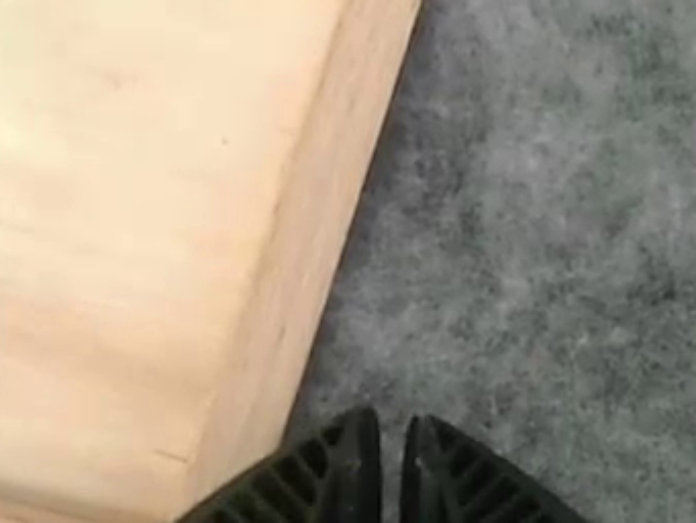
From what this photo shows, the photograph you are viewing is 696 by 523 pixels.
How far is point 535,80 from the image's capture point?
0.148 meters

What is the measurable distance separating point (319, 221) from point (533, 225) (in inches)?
1.39

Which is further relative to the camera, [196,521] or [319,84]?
[319,84]

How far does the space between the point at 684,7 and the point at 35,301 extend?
113 mm

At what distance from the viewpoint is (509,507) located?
103 millimetres

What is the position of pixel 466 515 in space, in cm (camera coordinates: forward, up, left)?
(10.5, -2.9, -1.4)

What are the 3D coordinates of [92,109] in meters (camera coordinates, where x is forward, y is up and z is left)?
(0.134, 0.021, 0.035)

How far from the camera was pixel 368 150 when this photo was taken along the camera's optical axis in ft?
0.448

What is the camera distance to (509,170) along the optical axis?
0.478 feet

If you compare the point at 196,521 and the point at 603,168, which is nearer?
the point at 196,521

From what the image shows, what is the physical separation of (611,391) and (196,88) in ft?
0.257

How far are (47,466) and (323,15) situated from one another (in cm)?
7.5

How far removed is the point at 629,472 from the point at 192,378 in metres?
0.069

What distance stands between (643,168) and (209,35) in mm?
72

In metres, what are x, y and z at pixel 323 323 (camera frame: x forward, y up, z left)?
(0.139, -0.009, 0.004)

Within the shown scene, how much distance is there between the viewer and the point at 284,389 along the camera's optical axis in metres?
0.132

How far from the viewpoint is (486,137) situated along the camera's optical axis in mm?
146

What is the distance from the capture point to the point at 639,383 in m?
0.144

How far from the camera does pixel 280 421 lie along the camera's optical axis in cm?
13.2

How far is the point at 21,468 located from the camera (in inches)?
5.03

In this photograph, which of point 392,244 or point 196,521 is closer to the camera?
point 196,521
